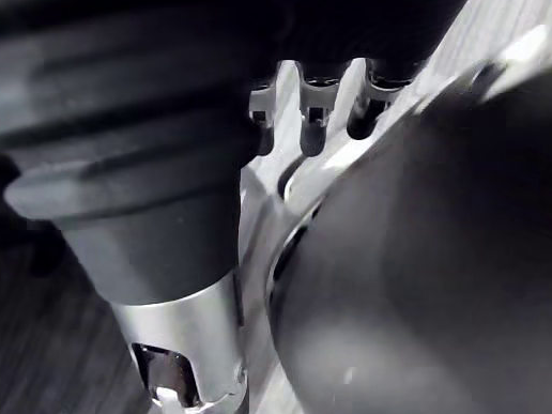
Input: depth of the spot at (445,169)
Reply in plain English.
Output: The estimated depth of the spot at (445,169) from the camera is 4.5 inches.
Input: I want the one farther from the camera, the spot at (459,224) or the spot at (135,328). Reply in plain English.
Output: In this photo, of the spot at (459,224) and the spot at (135,328), the more distant one is the spot at (459,224).
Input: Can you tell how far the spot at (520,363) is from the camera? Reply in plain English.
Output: The distance from the camera to the spot at (520,363) comes out to 3.1 inches.
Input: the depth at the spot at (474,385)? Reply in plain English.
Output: Along the camera's viewing axis, the spot at (474,385) is 3.4 inches out.
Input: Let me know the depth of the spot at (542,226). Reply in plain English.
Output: The picture puts the spot at (542,226) at a depth of 3.4 inches.
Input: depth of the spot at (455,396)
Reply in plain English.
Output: The estimated depth of the spot at (455,396) from the camera is 3.5 inches.
